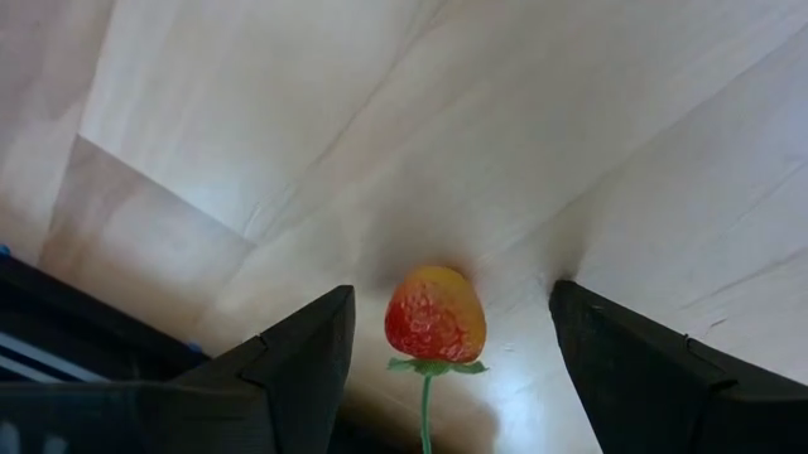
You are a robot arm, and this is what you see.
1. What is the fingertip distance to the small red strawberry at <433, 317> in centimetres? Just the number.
1.6
